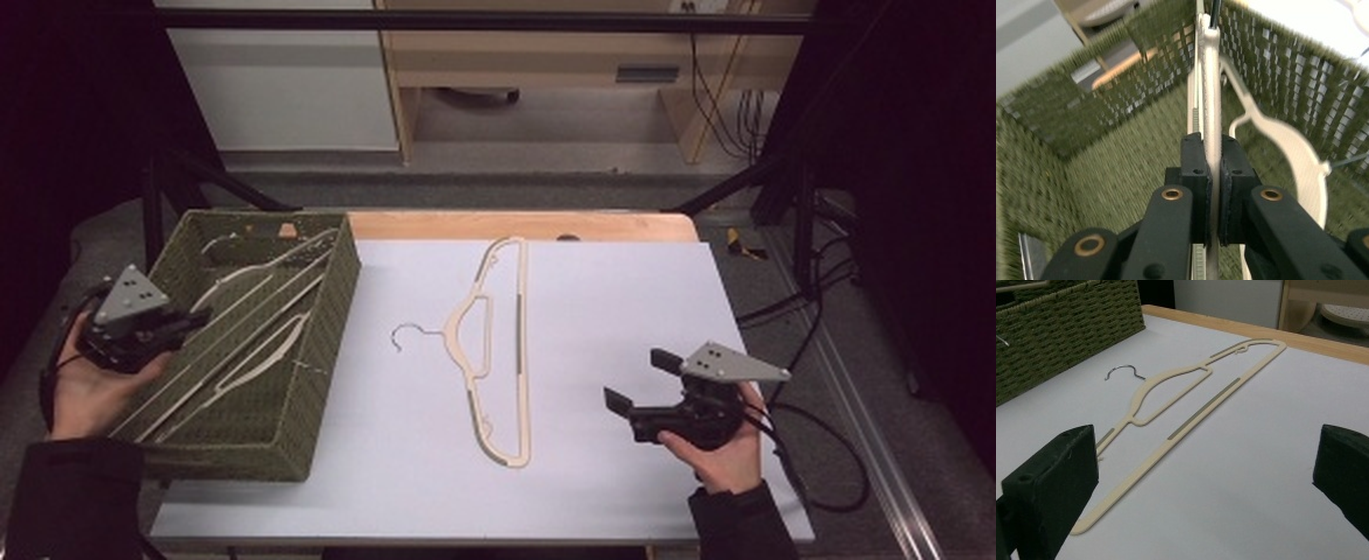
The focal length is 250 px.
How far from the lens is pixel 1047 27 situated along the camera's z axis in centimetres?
115.7

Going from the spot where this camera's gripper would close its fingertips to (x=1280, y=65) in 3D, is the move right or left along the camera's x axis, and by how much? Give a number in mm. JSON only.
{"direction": "right", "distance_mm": 76}

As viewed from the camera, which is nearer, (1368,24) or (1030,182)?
(1030,182)

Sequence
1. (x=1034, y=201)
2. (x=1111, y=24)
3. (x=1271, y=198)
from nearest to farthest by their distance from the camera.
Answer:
(x=1271, y=198) < (x=1034, y=201) < (x=1111, y=24)

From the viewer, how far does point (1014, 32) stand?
109.7cm

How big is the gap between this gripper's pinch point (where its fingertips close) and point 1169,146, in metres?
0.196

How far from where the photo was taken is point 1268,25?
0.664ft

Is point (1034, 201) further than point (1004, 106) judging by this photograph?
No

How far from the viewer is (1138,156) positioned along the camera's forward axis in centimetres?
31.4

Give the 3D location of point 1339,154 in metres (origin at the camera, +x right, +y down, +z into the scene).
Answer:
(0.140, 0.013, 0.225)

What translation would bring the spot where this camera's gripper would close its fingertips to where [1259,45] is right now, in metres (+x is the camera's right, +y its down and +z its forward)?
(0.061, -0.094, 0.116)

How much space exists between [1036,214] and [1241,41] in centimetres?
24.8

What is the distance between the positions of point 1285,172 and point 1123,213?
17.7 centimetres

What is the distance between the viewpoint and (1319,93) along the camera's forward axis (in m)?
0.199

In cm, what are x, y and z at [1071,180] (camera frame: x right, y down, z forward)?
(-14.2, 5.1, 32.2)

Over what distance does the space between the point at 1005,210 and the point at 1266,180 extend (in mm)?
223

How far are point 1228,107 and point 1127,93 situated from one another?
0.432ft

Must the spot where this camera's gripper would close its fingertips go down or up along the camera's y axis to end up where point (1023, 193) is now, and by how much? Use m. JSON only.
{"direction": "down", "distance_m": 0.038}

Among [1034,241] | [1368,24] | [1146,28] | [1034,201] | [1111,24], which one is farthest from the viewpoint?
[1111,24]

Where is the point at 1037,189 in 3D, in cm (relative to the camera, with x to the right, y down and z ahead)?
(-13.8, 4.7, 23.8)

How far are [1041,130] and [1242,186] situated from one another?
291mm

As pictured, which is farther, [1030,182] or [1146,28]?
[1146,28]

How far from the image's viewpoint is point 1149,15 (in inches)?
11.09

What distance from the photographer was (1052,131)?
1.012 ft

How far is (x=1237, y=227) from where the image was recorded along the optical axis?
8.1 centimetres

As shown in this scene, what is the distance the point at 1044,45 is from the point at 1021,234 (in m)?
1.257

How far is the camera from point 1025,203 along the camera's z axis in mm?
207
